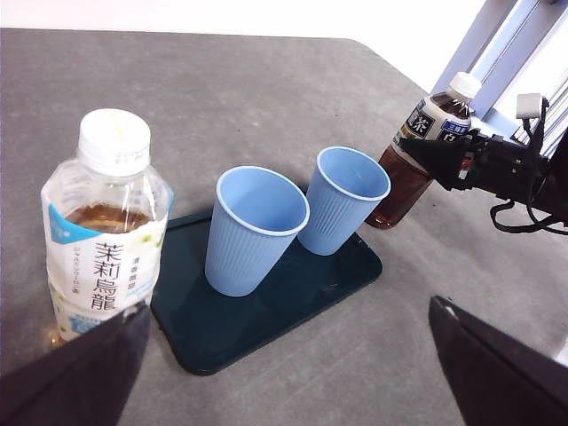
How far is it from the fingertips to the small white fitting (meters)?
0.401

